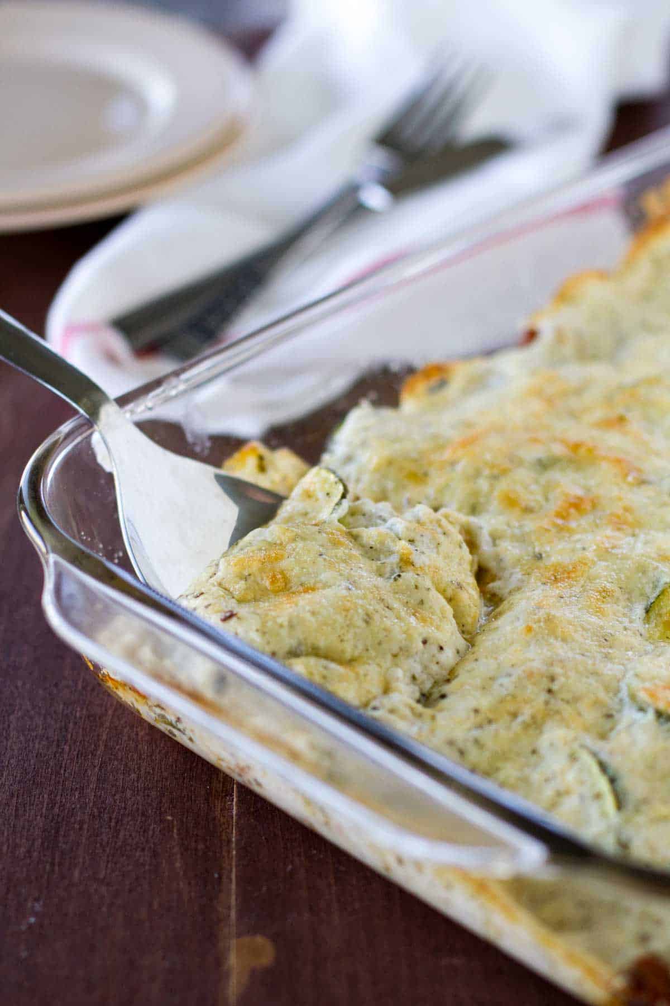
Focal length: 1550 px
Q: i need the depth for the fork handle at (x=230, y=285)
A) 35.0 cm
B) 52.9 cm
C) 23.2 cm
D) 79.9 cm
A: B)
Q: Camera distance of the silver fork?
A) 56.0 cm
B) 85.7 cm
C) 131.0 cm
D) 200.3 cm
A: A)
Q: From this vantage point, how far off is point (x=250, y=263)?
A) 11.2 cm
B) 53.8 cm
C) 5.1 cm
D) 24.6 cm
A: B)
